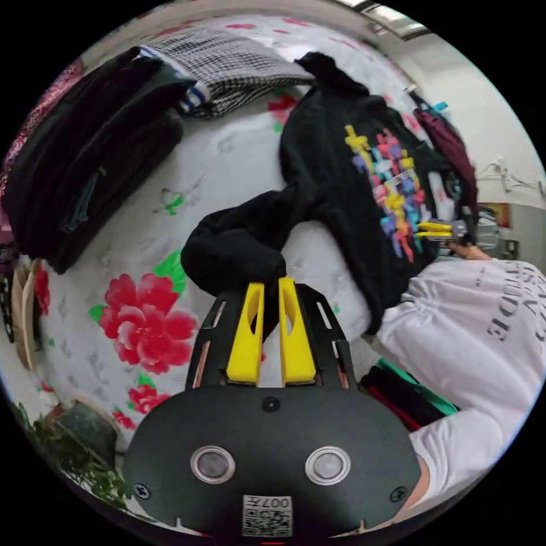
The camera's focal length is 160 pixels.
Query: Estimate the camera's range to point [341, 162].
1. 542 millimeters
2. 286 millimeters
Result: 2
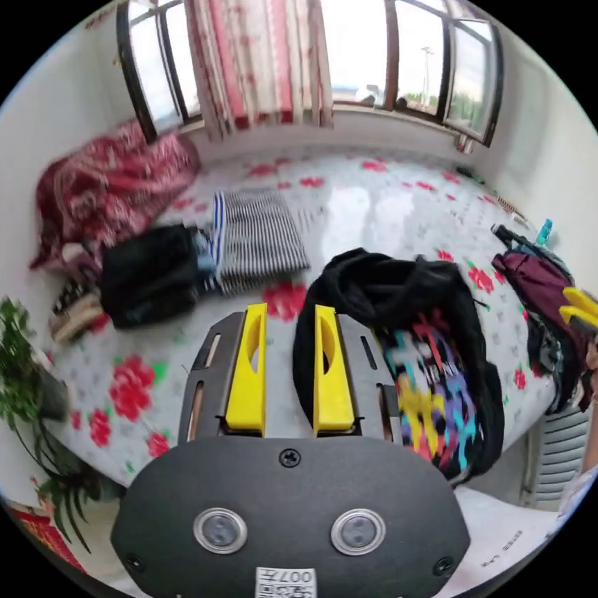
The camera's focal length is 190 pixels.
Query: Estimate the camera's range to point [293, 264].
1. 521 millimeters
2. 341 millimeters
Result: 1
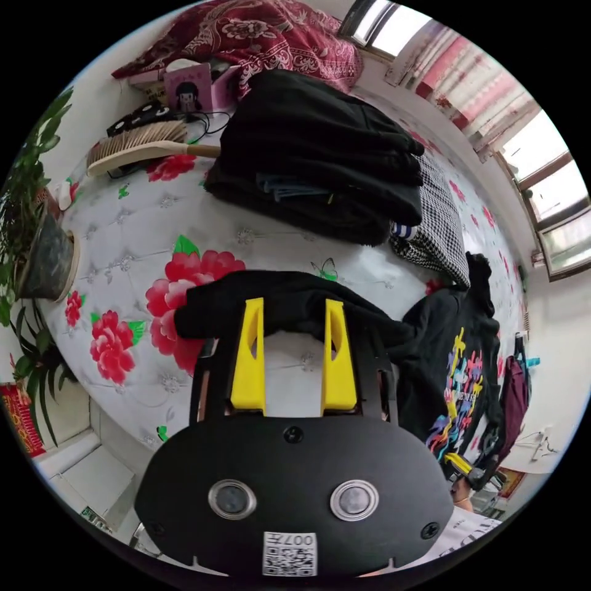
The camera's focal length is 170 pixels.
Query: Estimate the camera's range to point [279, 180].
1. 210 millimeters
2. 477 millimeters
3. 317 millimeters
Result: 1
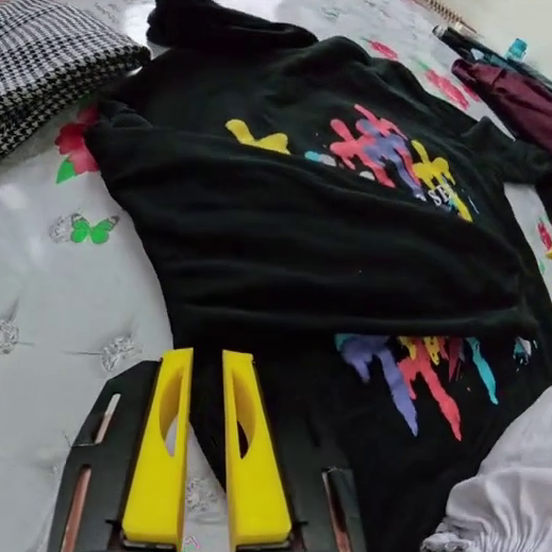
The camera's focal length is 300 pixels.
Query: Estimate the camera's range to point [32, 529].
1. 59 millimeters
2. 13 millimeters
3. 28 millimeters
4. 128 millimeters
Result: 4
